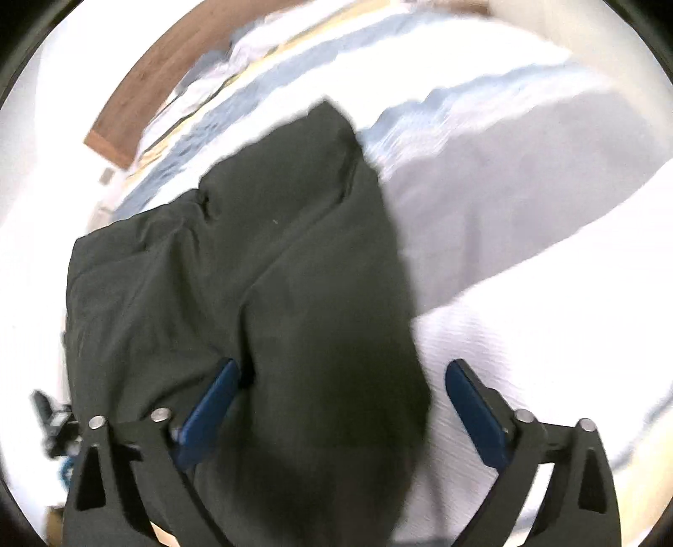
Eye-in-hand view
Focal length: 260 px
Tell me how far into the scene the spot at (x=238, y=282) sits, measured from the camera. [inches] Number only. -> 6.6
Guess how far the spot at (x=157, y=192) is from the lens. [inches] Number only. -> 21.5
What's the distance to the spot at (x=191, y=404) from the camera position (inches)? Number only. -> 2.8
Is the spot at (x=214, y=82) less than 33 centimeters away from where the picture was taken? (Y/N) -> N
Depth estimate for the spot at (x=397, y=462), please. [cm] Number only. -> 11.3
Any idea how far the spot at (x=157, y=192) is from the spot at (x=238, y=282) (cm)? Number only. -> 63.5
